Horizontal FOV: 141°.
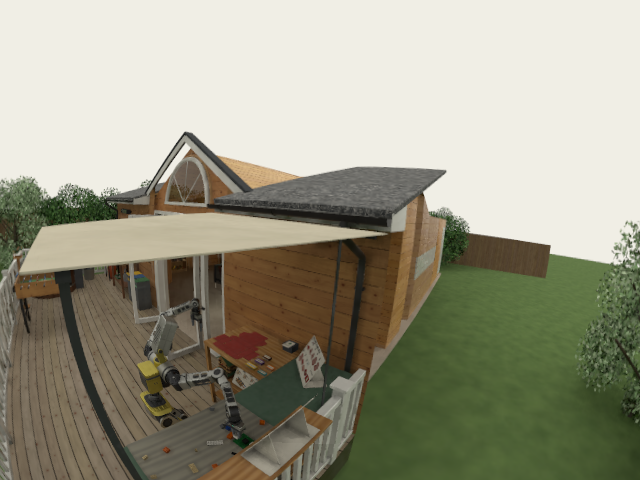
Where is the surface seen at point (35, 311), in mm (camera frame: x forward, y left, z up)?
(2755, 5674, -1426)

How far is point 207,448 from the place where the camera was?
104.7 centimetres

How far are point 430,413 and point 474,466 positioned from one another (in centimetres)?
115.1

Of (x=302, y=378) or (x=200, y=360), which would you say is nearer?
(x=302, y=378)

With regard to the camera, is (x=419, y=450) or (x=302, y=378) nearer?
(x=302, y=378)

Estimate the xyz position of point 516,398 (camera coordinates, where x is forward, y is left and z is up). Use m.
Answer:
(2.900, -3.315, -2.674)

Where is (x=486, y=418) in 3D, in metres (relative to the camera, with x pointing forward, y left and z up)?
(2.626, -2.457, -2.634)

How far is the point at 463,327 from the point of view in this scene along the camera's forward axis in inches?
235.42

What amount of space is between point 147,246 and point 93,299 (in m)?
6.050

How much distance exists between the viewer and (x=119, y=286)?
5171 millimetres

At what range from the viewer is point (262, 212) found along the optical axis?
78.63 inches

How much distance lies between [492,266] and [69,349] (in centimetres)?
1948.9

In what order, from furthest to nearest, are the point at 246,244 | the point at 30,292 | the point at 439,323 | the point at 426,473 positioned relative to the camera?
the point at 439,323, the point at 30,292, the point at 426,473, the point at 246,244

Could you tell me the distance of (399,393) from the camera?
3.483 metres

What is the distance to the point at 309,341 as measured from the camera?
2.373 meters

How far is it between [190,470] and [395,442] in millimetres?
2628

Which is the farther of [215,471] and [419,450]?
[419,450]

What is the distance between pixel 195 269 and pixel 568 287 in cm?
1775.5

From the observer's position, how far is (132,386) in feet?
7.255

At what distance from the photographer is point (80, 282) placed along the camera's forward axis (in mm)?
4408

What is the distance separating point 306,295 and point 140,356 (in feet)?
9.065

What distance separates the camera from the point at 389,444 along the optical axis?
2.425 meters

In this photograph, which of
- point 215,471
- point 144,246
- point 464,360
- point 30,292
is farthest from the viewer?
point 464,360
